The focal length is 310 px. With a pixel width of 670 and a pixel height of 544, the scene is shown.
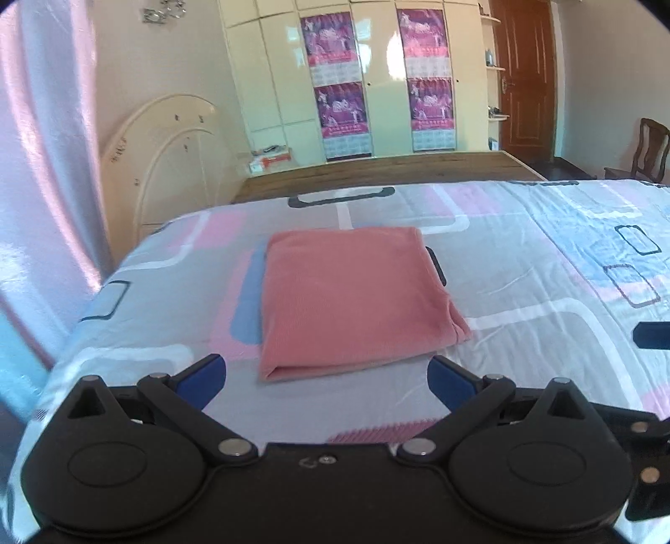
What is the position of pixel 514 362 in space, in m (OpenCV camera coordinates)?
(0.228, 0.095, 0.328)

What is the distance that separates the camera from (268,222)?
69.8 cm

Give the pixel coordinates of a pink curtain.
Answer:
[42,167]

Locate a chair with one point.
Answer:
(648,151)

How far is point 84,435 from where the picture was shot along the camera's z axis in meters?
0.051

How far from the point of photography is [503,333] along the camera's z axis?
366 mm

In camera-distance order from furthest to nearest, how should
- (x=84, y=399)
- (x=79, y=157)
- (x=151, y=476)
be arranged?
(x=79, y=157) > (x=84, y=399) > (x=151, y=476)

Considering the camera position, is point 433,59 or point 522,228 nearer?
point 522,228

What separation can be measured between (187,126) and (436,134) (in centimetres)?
204.0

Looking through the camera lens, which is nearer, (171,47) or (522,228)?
(522,228)

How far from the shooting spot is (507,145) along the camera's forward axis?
9.242ft

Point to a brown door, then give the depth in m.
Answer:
(523, 75), 2.292 m

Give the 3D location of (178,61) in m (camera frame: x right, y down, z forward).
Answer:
(-0.840, -1.243, 1.235)

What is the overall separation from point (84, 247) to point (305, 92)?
2245 mm

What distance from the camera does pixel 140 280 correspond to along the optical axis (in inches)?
22.48

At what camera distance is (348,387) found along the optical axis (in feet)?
1.171

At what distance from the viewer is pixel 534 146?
2.796m

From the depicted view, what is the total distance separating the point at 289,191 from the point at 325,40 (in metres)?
1.382

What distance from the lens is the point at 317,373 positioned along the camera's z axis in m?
0.371

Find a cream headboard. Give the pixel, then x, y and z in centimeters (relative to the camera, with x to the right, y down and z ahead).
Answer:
[167, 167], at (-70.5, -51.3, 114.7)

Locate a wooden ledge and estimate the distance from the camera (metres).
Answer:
[377, 167], 1.952 metres

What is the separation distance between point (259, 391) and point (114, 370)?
262mm

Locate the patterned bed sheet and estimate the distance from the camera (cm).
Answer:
(523,272), 45.0 cm
